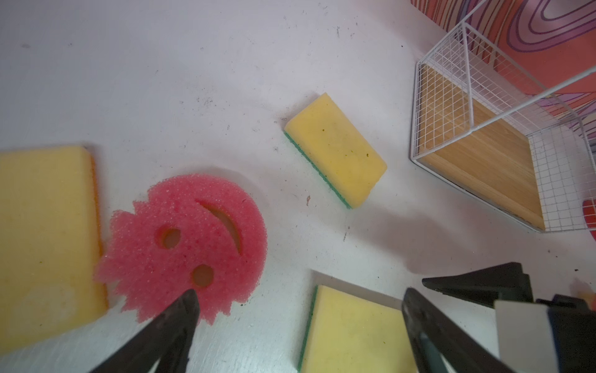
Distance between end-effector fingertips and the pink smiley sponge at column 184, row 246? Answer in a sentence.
The distance from the fingertips to the pink smiley sponge at column 184, row 246 is 0.093 meters.
